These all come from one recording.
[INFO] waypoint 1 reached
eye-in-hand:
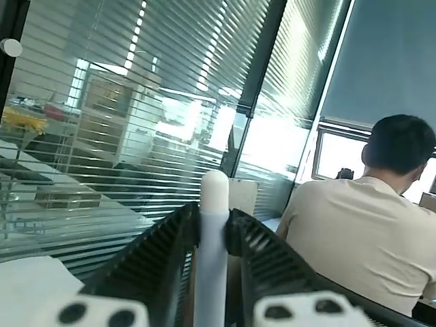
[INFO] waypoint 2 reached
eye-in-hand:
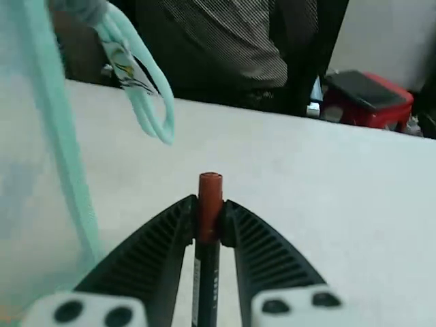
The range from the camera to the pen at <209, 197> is 12.9 centimeters.
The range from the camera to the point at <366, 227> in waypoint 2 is 29.4 centimeters.
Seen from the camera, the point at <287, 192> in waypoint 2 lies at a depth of 31.8 centimeters.
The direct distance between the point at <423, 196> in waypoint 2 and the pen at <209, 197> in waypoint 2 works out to 30.9 centimeters.
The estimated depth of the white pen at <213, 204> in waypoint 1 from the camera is 13.1 centimeters.
